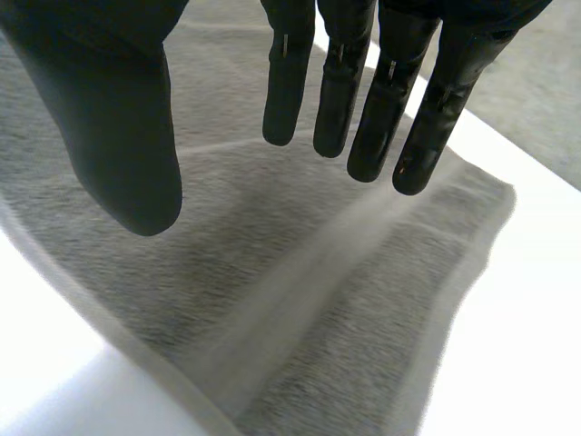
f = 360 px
(1) What's the distance from my viewpoint to the spot at pixel (x=493, y=95)?
A. 12 centimeters
B. 58 centimeters
C. 27 centimeters
D. 6 centimeters
Solution: B
(2) what depth is the spot at pixel (x=560, y=168) at
A. 56 centimeters
B. 104 centimeters
C. 195 centimeters
D. 363 centimeters
Solution: A
(3) What's the depth to the spot at pixel (x=512, y=116)?
A. 251 centimeters
B. 57 centimeters
C. 153 centimeters
D. 94 centimeters
Solution: B
(4) How far is the spot at pixel (x=534, y=153) from me, looking through this camera?
A. 57 centimeters
B. 111 centimeters
Solution: A
(5) How far do you reckon the spot at pixel (x=570, y=155) is from the spot at pixel (x=512, y=116)?
A. 7 centimeters
B. 4 centimeters
C. 3 centimeters
D. 10 centimeters
Solution: D
(6) What's the range from the camera to the spot at pixel (x=559, y=170)?
A. 17 centimeters
B. 31 centimeters
C. 56 centimeters
Solution: C
(7) Can you tell how far the spot at pixel (x=549, y=75) is from the camera?
A. 9 centimeters
B. 16 centimeters
C. 29 centimeters
D. 53 centimeters
Solution: D
(8) how far is it the spot at pixel (x=559, y=170) to the spot at pixel (x=493, y=95)
A. 28 centimeters
B. 49 centimeters
C. 16 centimeters
Solution: C
